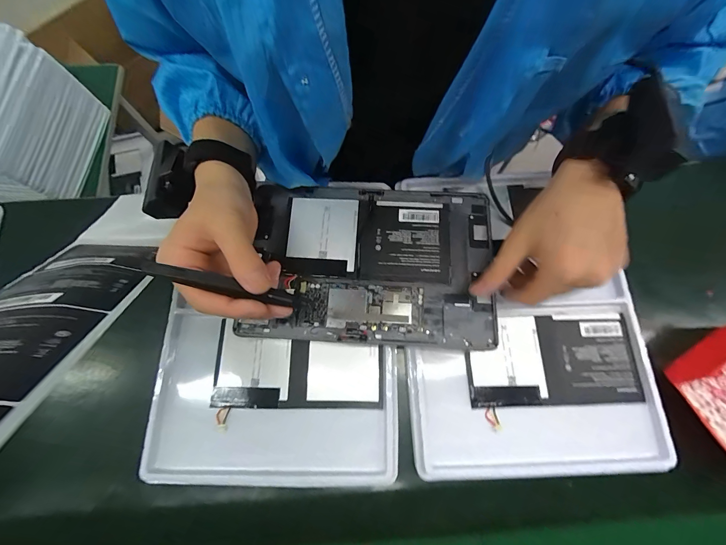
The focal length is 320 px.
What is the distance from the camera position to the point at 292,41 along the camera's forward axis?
0.196m

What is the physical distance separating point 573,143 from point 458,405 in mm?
274

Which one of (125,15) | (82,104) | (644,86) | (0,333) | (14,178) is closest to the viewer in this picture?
(0,333)

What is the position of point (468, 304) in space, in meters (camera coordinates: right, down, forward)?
(0.106, 0.032, 0.318)

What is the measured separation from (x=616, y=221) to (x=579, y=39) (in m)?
0.138

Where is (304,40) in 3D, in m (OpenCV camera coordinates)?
(-0.036, -0.144, 0.197)

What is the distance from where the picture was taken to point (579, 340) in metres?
0.337

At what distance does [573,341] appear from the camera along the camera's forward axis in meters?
0.338

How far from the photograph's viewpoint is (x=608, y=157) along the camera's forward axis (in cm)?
24.1

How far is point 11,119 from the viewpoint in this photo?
0.531 m

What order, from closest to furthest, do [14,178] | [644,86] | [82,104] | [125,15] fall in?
[644,86], [125,15], [14,178], [82,104]

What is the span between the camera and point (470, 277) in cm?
32.5

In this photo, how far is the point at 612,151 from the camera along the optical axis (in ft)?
0.784

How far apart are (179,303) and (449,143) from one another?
326 millimetres

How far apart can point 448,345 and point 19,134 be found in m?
0.766

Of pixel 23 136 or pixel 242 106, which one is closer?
pixel 242 106

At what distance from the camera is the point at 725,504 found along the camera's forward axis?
0.965ft

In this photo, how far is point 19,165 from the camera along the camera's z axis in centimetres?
54.0

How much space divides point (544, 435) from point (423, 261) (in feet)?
0.684

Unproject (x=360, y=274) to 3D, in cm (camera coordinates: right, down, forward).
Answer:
(-0.3, 0.2, 32.8)

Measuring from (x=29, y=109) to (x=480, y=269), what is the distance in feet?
2.576

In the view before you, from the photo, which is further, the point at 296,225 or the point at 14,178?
the point at 14,178
